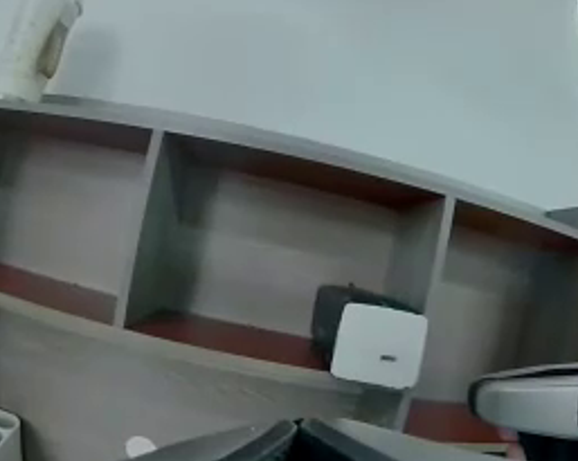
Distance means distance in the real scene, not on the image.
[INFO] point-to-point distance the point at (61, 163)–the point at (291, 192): 34.3 centimetres
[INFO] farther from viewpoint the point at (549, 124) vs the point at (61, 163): The point at (549, 124)
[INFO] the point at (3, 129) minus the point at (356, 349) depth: 10.8 centimetres
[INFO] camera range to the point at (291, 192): 47.1 centimetres
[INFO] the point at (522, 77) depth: 52.1 centimetres
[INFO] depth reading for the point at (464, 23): 52.0 centimetres
